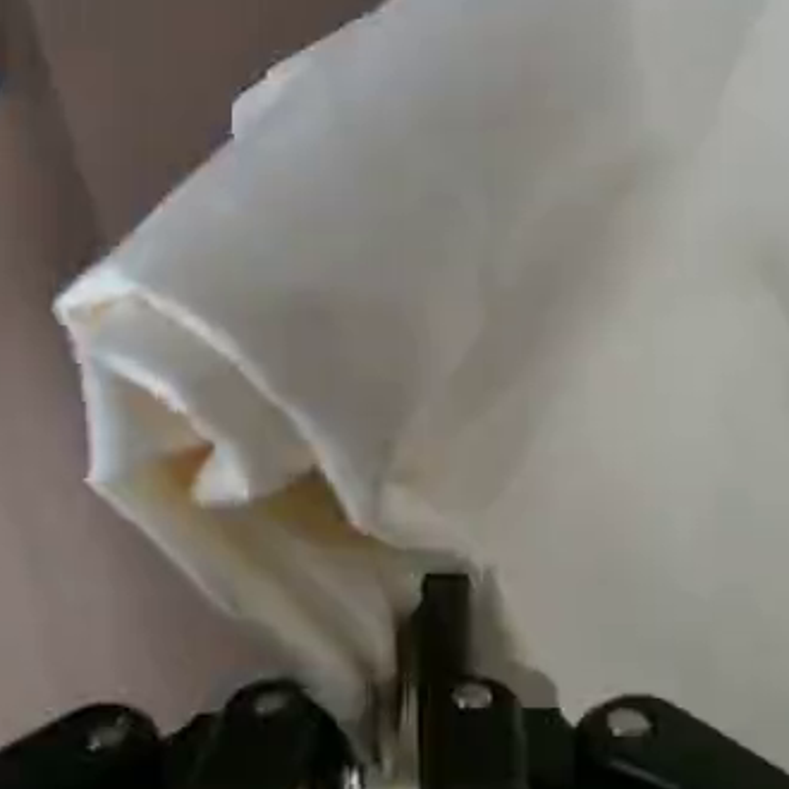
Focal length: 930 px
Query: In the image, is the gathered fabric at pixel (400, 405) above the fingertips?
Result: yes
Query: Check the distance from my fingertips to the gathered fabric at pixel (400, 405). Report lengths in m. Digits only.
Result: 0.047
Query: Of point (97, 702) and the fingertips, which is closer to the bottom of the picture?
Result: point (97, 702)
